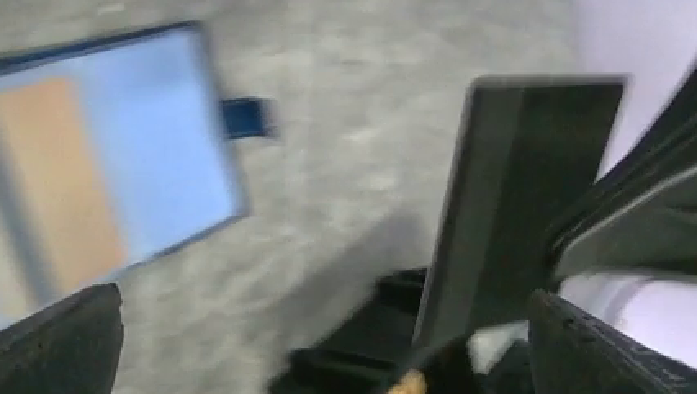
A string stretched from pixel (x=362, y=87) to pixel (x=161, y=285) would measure nineteen centimetres.
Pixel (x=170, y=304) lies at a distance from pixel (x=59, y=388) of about twenty-four centimetres.
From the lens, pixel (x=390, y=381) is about thirty-seven centimetres away.
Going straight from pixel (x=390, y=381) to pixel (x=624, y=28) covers fifty-four centimetres.
